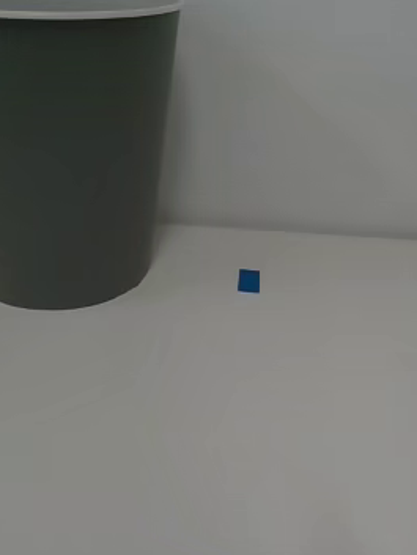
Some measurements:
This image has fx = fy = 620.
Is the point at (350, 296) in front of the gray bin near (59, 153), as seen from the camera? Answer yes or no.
No
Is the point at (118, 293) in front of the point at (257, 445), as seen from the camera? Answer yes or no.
No
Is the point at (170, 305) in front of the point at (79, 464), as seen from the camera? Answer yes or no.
No
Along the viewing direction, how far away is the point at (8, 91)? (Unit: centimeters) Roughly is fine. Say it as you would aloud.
Thirty-nine centimetres
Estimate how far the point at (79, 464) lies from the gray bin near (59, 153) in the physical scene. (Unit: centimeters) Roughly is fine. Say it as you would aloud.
Twenty centimetres
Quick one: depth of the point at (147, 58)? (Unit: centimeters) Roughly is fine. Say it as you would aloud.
Forty centimetres
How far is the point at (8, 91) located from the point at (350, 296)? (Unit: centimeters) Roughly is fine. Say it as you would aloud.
Thirty-one centimetres
